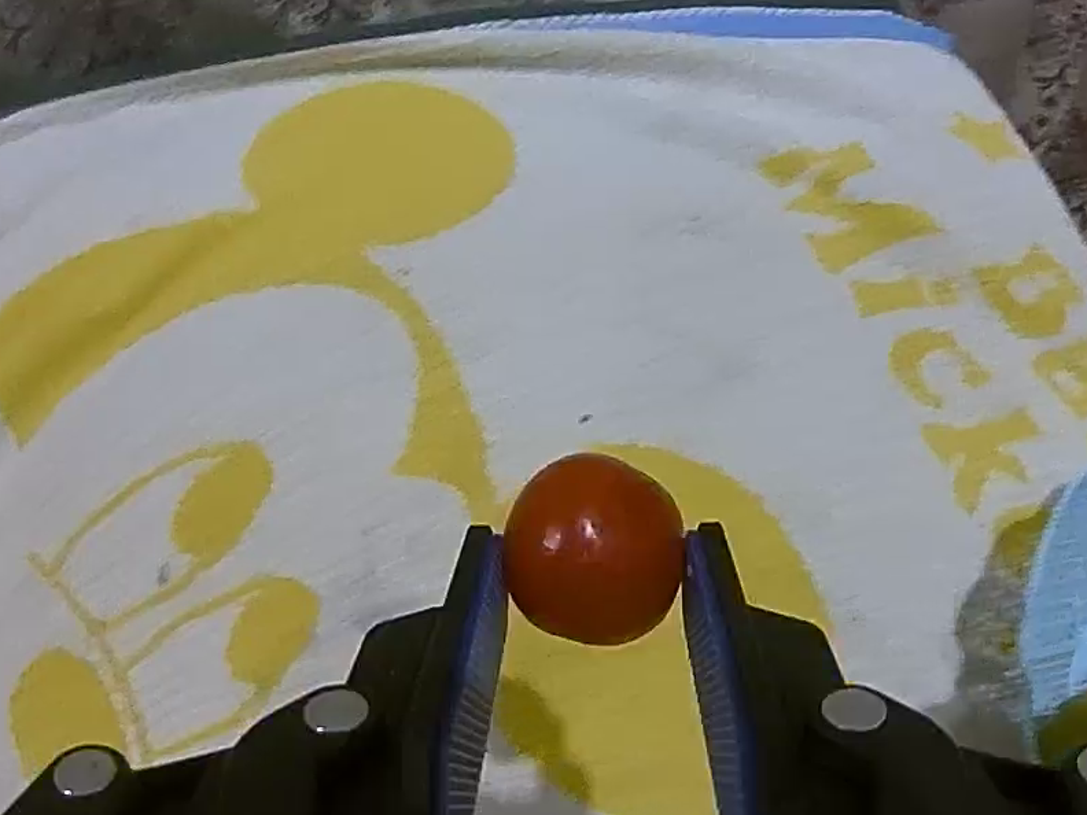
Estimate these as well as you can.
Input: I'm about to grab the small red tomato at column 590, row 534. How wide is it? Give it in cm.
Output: 2.5 centimetres
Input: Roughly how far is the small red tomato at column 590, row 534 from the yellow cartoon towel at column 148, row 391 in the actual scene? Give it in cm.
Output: 31.5 centimetres
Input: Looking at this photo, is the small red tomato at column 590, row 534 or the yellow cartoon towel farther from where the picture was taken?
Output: The yellow cartoon towel
